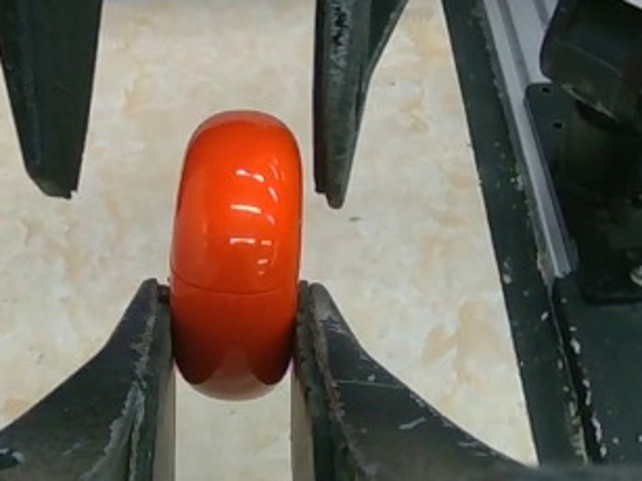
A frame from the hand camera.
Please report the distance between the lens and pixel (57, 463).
Approx. 73 millimetres.
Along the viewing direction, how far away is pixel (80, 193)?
Approx. 557 millimetres.
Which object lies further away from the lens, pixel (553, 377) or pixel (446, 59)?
Pixel (446, 59).
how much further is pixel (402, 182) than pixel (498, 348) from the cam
Approx. 88 millimetres.
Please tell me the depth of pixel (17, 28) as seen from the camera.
Approx. 129 millimetres.
